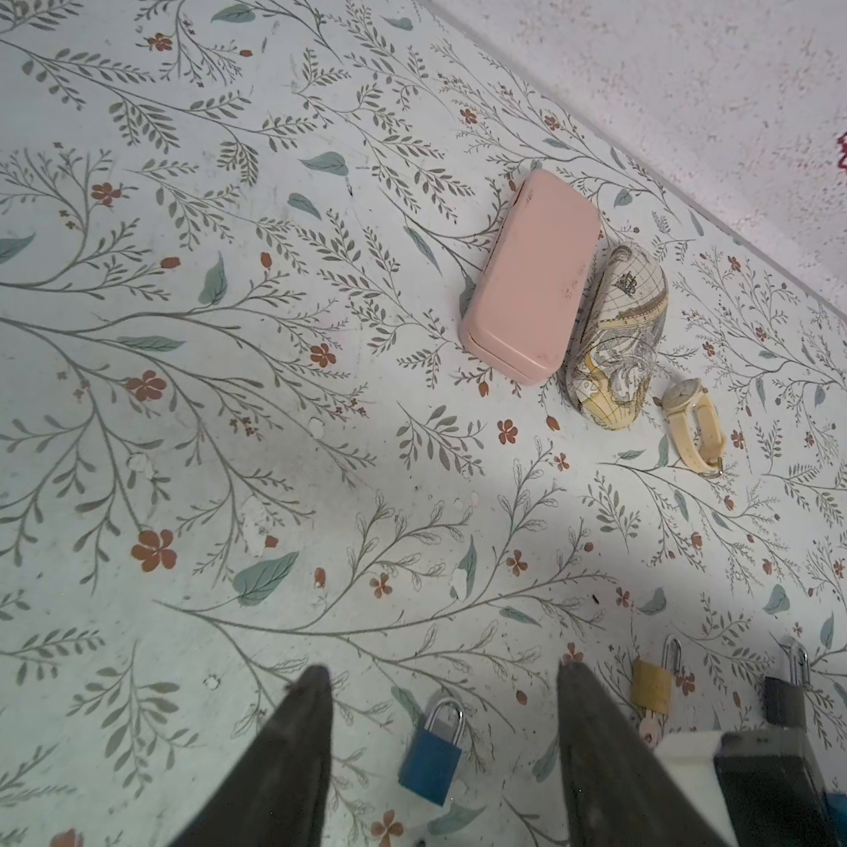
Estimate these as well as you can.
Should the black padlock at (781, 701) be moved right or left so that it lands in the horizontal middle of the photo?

left

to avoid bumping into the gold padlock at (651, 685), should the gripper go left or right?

left

